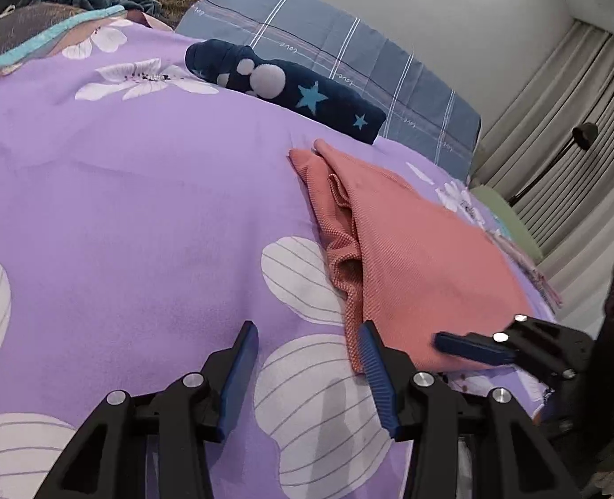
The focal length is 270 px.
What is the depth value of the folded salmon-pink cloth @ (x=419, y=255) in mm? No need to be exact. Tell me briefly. Looks like 219 mm.
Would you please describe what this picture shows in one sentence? The picture shows a bed with a purple cover patterned with white flowers, on which lie a folded salmon-pink cloth and a dark blue fabric item with stars, with a blue plaid pillow behind them and black and blue gripper parts in front.
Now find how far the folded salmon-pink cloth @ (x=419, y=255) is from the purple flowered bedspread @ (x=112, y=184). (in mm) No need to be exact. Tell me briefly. Best guess: 236 mm.
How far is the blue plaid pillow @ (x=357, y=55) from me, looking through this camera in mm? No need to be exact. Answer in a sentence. The depth is 891 mm.
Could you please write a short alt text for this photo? A folded salmon-pink cloth lies on a purple flowered bedspread, with dark gripper fingers in the foreground.
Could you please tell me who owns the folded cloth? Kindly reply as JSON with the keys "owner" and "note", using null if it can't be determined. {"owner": null, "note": "The photo does not show who owns the folded cloth."}
